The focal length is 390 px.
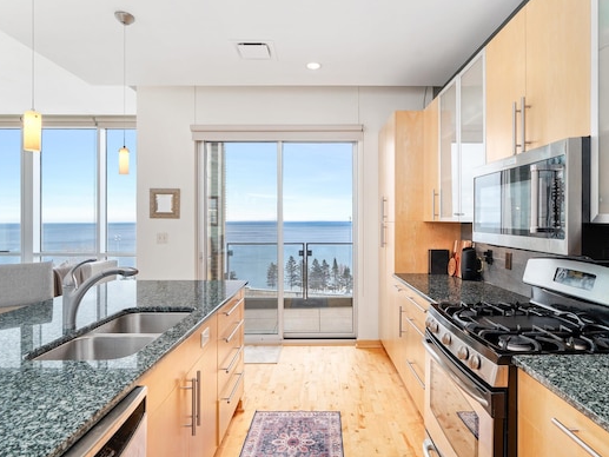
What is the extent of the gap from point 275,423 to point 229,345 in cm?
64

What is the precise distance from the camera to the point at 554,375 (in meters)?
1.08

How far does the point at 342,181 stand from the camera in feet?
13.8

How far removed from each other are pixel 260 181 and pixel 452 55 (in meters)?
2.19

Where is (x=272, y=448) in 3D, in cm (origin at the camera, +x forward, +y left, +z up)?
(225, 18, -125)

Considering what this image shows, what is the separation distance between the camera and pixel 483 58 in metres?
2.17

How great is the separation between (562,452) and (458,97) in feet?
7.07

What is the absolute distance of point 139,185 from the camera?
409 centimetres

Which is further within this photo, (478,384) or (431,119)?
(431,119)

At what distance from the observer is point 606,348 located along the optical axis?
1273mm

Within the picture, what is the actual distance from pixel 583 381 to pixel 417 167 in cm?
241

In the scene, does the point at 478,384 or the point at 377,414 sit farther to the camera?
the point at 377,414

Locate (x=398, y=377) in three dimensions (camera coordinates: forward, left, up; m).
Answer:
(3.23, -0.79, -1.24)

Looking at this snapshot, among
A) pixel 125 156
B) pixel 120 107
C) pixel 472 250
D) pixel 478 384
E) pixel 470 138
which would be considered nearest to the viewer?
pixel 478 384

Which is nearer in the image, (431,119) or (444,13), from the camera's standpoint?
(444,13)

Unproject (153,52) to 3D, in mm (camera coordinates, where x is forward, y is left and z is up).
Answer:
(3068, 1156, 1357)

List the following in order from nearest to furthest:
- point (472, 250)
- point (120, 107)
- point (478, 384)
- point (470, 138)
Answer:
point (478, 384)
point (470, 138)
point (472, 250)
point (120, 107)

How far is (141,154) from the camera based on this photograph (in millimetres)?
4101

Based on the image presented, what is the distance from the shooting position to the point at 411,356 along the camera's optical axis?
2.60 metres

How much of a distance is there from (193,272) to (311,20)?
2651mm

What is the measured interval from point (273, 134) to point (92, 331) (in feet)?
9.17

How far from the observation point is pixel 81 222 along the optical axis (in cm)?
563

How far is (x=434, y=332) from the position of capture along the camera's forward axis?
6.08 ft
